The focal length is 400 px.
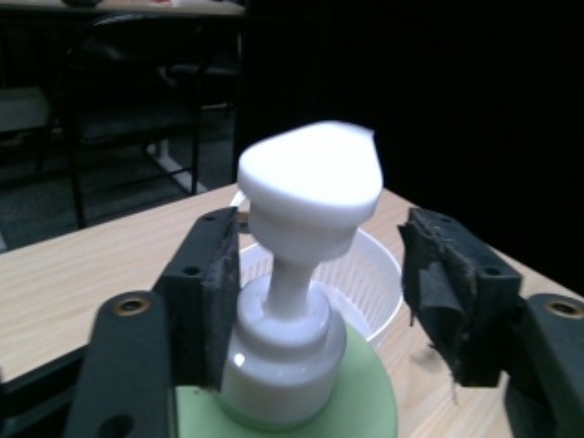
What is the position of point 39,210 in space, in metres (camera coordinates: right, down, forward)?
(-0.926, -0.030, 1.430)

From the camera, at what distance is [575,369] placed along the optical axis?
0.180ft

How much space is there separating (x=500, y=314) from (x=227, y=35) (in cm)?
126.1

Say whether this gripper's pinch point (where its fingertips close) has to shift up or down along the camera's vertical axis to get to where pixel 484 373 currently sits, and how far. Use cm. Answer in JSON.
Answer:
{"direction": "down", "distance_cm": 2.5}

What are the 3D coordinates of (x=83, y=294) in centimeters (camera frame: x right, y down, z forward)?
(-19.5, 7.1, 36.6)

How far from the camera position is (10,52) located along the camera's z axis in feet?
4.89

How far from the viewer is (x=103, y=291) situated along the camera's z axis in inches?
14.72

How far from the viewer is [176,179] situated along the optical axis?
1.72 meters

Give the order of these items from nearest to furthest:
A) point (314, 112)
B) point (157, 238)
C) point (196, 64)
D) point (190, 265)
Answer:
point (190, 265) → point (157, 238) → point (196, 64) → point (314, 112)

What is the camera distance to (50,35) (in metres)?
1.58

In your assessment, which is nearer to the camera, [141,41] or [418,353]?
[418,353]

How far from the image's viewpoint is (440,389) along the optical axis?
13.53 inches

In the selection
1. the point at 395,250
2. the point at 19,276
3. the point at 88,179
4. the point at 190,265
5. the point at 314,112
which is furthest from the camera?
the point at 88,179

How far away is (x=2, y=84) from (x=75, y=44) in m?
0.95

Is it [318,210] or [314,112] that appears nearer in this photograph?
[318,210]

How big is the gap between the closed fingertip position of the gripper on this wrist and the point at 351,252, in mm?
237

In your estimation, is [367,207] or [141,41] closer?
[367,207]

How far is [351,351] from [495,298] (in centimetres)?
7.0

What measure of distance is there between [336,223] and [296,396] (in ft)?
0.16

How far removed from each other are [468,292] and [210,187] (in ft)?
5.65

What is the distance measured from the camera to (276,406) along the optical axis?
0.331 ft

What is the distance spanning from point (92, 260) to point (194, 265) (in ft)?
1.26

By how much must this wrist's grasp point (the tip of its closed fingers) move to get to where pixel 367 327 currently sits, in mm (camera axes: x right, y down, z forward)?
(55, 86, 223)

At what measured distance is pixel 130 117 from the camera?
1213 millimetres

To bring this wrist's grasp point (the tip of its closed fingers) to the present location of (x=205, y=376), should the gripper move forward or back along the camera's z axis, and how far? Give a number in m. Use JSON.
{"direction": "back", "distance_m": 0.038}

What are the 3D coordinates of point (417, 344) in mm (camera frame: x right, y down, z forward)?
(121, 121, 382)

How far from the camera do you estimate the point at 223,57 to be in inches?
79.52
